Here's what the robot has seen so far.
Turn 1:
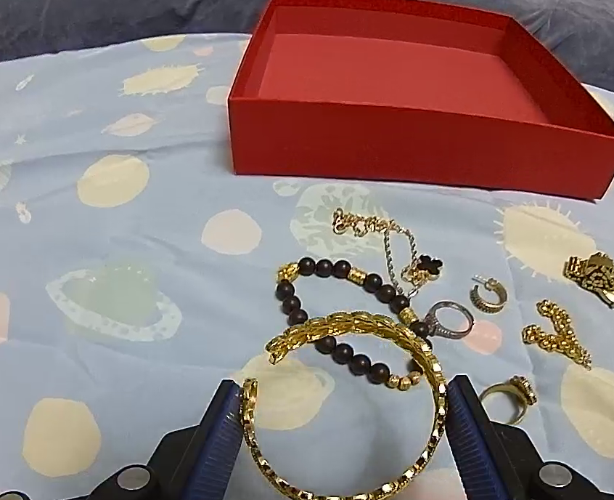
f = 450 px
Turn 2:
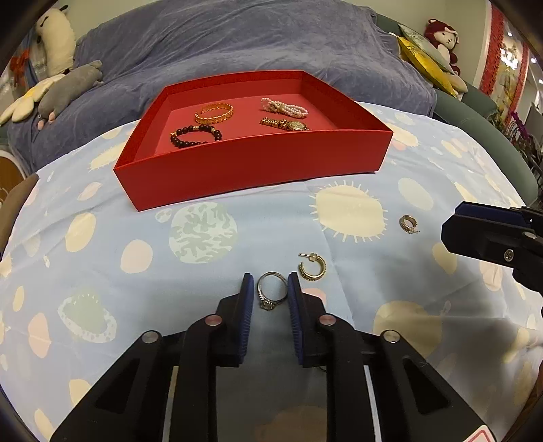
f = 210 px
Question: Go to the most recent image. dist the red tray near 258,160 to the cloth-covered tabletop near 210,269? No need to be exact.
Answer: 9 cm

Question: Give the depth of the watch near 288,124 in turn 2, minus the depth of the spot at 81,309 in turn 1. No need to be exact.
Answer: 4 cm

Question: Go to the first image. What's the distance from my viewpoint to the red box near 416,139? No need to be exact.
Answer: 23 cm

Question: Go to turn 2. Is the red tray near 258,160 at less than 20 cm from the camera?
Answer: yes

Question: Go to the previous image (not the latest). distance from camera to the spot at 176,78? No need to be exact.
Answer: 34 cm

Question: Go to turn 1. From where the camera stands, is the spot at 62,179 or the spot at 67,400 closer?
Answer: the spot at 67,400

